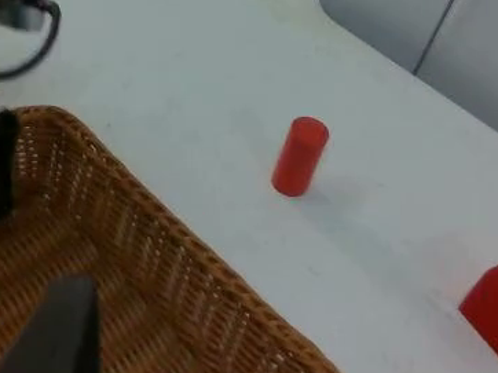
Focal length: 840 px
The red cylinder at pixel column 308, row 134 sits 619 millimetres from the camera.
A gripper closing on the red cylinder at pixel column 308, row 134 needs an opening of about 27 millimetres.
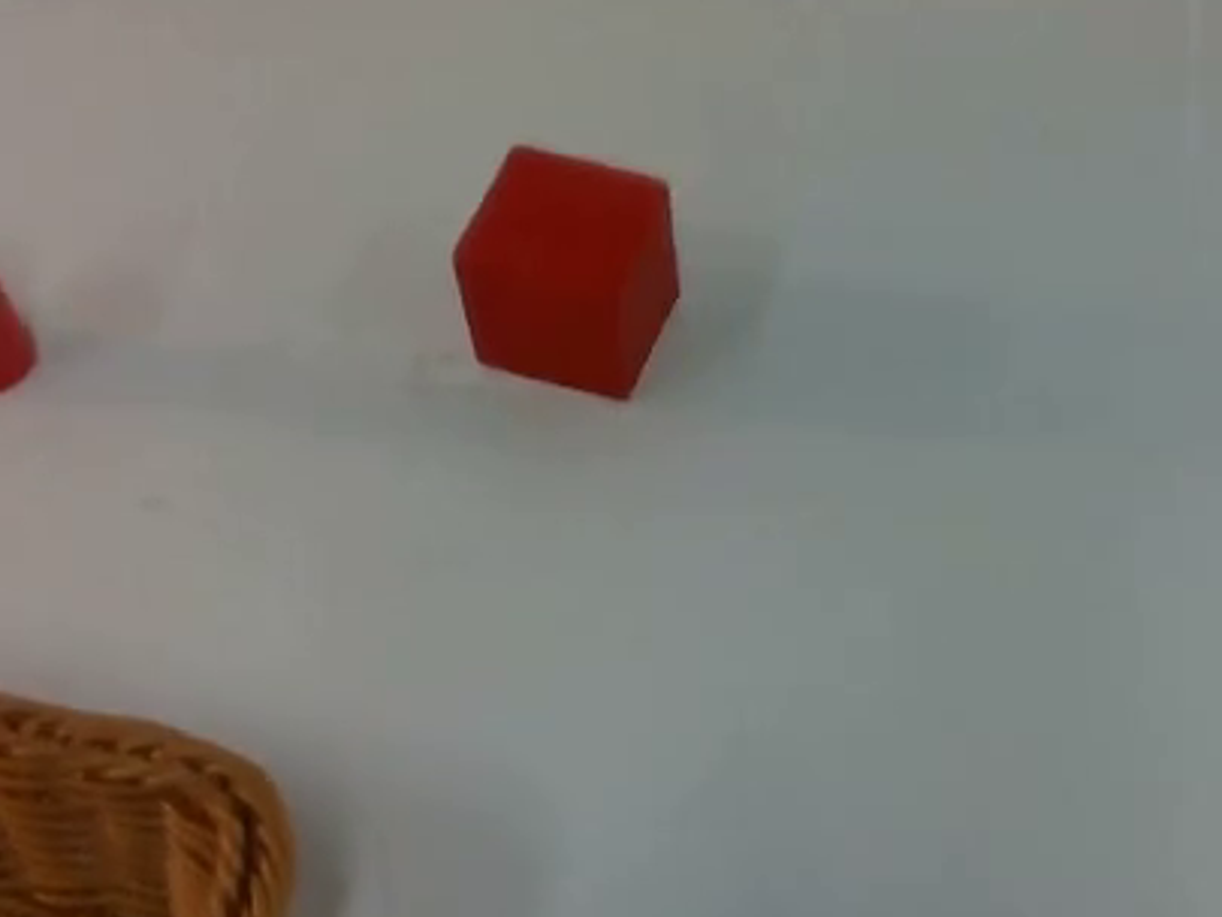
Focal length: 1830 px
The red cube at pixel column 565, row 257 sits 529 millimetres from the camera.
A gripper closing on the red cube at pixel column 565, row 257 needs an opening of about 71 millimetres.
